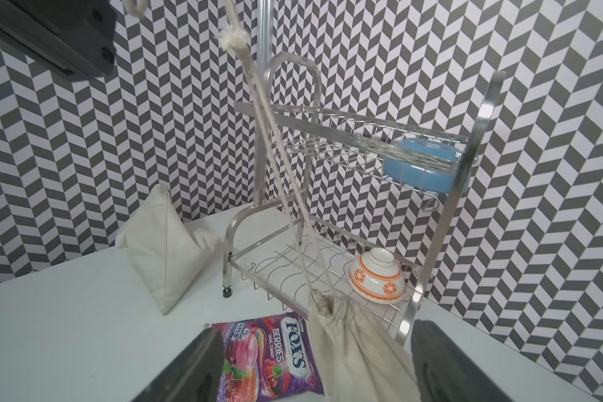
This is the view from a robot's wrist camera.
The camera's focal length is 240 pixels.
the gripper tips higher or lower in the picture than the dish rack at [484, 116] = Lower.
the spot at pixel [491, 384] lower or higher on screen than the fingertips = Lower.
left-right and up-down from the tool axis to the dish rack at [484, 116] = 18.5 cm to the right, 4.1 cm up.
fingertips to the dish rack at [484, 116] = 27.1 cm.
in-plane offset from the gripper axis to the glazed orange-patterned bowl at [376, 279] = 14.1 cm to the right, 24.8 cm down.
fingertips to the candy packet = 33.0 cm.
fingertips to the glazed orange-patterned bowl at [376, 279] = 39.7 cm.
